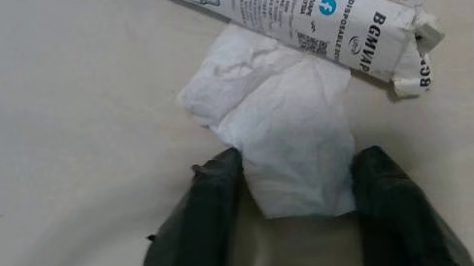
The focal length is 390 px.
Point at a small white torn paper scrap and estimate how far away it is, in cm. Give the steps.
Pixel: (266, 96)
Opposite edges: (199, 122), (344, 117)
Apparent size = √((344 − 199)² + (122 − 117)²) = 145 px
Actual size ≈ 4.2 cm
Depth = focal length × actual size ÷ apparent size = 390 × 4.2 ÷ 145 = 11.3 cm
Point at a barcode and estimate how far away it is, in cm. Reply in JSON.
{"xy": [311, 44], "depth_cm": 11.3}
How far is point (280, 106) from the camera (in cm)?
11.0
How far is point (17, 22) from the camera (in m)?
0.145
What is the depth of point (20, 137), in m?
0.126
